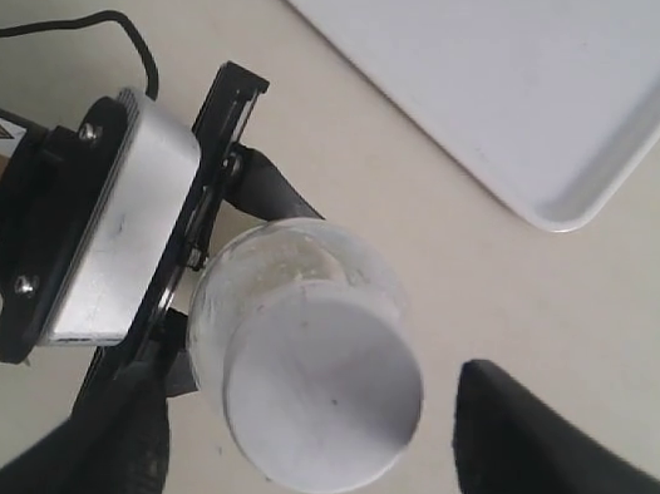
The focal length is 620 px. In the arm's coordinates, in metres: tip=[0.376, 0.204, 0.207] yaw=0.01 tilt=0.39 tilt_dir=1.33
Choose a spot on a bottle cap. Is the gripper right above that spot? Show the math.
Bottle cap: pixel (321, 391)
Going straight down, the gripper lands at: (311, 402)
Gap right in the picture ≈ 0.002 m
Gap up in the picture ≈ 0.003 m
Picture right, in the arm's axes = (cos(yaw), sin(yaw)) = (cos(0.01), sin(0.01)) = (1.000, 0.010)
Picture up, in the arm's axes = (-sin(yaw), cos(yaw)) = (-0.010, 1.000)
Move = gap right × picture right + gap up × picture up = 0.002 × (1.000, 0.010) + 0.003 × (-0.010, 1.000) = (0.002, 0.003) m
New position = tip + move = (0.376, 0.204) + (0.002, 0.003) = (0.378, 0.207) m
Length of the move = √(0.002² + 0.003²) = 0.004 m
Lined up (within 0.02 m)? 0.004 < 0.02, so yes
